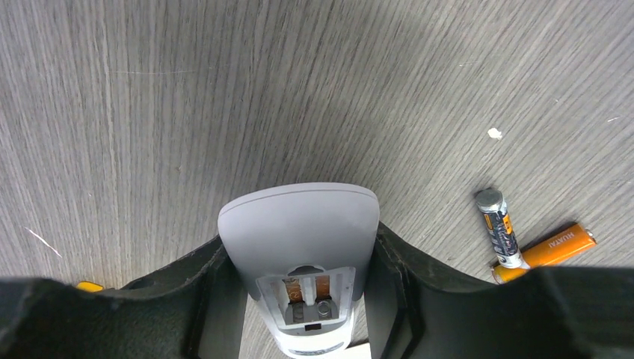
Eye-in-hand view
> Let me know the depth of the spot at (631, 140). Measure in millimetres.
The spot at (631, 140) sits 114 millimetres from the camera.
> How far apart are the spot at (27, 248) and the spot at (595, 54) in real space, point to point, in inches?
The distance from the spot at (27, 248) to the spot at (595, 54) is 11.4 inches.
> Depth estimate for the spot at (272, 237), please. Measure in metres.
The z-distance from the camera to the spot at (272, 237) is 0.098 metres.
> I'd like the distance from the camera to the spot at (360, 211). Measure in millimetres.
The depth of the spot at (360, 211) is 99 millimetres.
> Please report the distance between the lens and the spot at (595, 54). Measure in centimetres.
The distance from the camera to the spot at (595, 54) is 9.9 centimetres.
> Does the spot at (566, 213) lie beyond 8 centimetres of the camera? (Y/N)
Y
